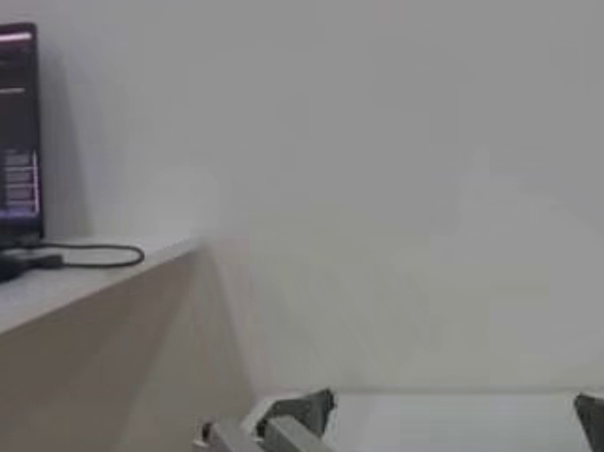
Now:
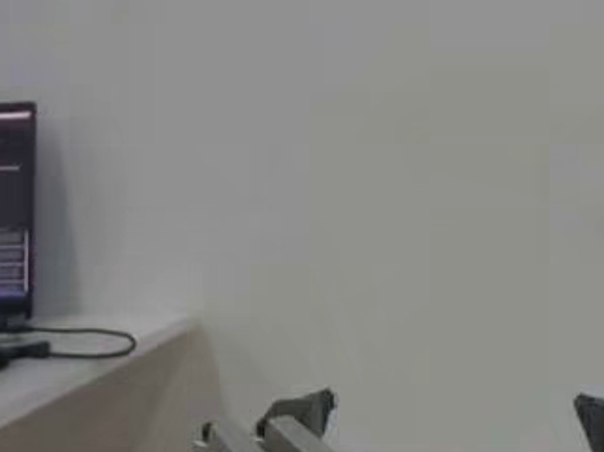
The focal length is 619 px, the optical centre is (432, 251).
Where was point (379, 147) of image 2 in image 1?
[380, 64]
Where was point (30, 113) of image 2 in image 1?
[31, 35]
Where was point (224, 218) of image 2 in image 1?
[227, 139]
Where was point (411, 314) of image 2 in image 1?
[414, 231]
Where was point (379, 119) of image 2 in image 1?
[380, 35]
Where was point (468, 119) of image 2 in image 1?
[468, 33]
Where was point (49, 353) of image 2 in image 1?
[62, 264]
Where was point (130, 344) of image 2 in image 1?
[139, 256]
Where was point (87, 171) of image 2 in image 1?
[90, 94]
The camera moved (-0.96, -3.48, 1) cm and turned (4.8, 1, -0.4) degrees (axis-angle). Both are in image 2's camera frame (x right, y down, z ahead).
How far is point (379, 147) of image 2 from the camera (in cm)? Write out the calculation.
Same point in image 1: (380, 64)
Lens distortion: small
Corrected for the turn = (380, 64) rotated by (-4.8, -1, 0.4) degrees = (371, 119)
Disparity in y = 119 - 147 = -28 px
Pixels from centre = 119 - 251 = -132 px
Depth = (focal length * move down - pixels from centre * move ahead) / disparity = (619 * (-3.48) - (-132) * 1) / (-28) = (-2154.12 - (-132)) / (-28) = -2022.12 / (-28) = 72.2 cm
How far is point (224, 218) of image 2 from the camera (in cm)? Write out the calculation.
Same point in image 1: (227, 139)
Lens distortion: small
Corrected for the turn = (227, 139) rotated by (-4.8, -1, 0.4) degrees = (218, 190)
Disparity in y = 190 - 218 = -28 px
Pixels from centre = 190 - 251 = -61 px
Depth = (focal length * move down - pixels from centre * move ahead) / disparity = (619 * (-3.48) - (-61) * 1) / (-28) = (-2154.12 - (-61)) / (-28) = -2093.12 / (-28) = 74.8 cm
